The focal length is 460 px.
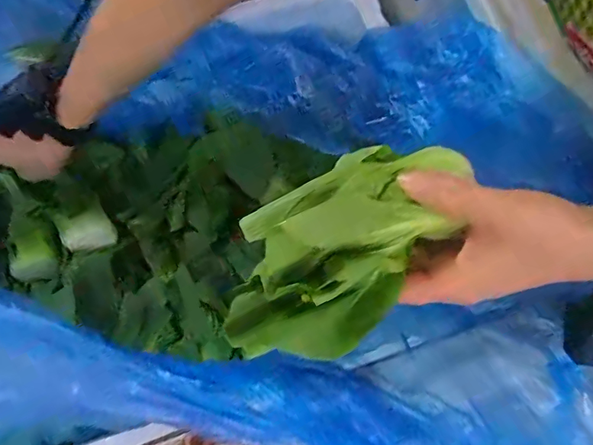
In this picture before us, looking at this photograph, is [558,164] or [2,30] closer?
[558,164]

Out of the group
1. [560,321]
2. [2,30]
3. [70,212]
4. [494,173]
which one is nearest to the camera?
[560,321]

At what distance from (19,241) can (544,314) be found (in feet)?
1.817

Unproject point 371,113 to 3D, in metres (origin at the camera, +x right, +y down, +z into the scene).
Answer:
(0.078, -0.113, 0.473)

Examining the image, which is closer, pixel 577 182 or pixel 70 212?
pixel 577 182

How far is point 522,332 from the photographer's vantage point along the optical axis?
288 mm

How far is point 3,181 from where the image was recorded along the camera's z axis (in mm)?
528

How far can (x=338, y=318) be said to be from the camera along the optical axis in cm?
24.6

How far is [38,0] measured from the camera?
42.9 centimetres

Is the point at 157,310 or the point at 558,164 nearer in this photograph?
the point at 558,164

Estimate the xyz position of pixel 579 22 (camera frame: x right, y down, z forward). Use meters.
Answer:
(0.159, -0.112, 0.255)

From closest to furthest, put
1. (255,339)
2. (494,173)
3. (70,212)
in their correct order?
1. (255,339)
2. (494,173)
3. (70,212)

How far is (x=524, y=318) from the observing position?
295 mm

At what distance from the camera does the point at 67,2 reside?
1.439 feet

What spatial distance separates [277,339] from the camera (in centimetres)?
24.3

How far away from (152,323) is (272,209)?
340mm

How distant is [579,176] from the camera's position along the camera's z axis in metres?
0.338

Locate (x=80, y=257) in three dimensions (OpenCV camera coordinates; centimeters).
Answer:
(-26.2, 4.3, 55.4)

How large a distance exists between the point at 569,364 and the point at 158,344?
15.91 inches

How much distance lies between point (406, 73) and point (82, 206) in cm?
40.5

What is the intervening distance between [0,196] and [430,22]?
521 mm

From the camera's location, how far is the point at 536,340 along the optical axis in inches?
11.10
